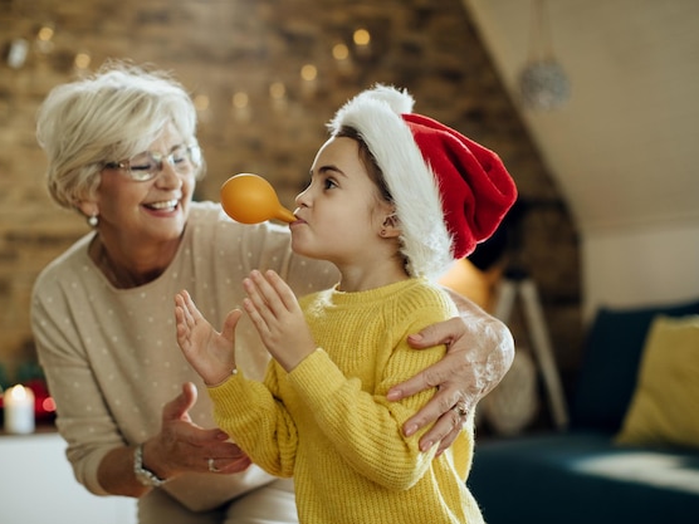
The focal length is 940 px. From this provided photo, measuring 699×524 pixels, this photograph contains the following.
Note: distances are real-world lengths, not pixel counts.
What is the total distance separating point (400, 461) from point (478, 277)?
11.3 ft

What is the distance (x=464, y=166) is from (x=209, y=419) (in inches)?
31.4

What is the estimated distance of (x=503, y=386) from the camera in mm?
4555

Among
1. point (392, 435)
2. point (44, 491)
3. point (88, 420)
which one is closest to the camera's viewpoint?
point (392, 435)

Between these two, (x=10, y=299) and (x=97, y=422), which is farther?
(x=10, y=299)

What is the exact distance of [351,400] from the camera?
125cm

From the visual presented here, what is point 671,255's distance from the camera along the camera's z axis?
4764 millimetres

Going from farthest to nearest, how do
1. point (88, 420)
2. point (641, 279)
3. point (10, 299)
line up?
1. point (641, 279)
2. point (10, 299)
3. point (88, 420)

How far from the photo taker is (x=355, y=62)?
15.8 ft

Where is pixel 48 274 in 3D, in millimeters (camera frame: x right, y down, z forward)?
(-647, 27, 2005)

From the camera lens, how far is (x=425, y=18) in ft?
16.5

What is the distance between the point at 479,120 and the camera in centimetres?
516

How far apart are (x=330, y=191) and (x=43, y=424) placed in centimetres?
268

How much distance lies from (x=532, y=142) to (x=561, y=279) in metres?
0.79

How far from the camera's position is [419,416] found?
1274mm

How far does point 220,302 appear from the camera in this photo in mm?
1909

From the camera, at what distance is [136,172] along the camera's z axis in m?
1.84

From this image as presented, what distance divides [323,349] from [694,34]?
10.8 ft

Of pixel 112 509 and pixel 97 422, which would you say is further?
pixel 112 509

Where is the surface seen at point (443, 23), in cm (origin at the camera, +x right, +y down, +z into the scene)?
(51, -129, 507)

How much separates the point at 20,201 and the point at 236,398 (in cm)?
299

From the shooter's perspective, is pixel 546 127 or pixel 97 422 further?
pixel 546 127

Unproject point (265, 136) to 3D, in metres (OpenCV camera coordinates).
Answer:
(-0.41, -0.62, 4.59)
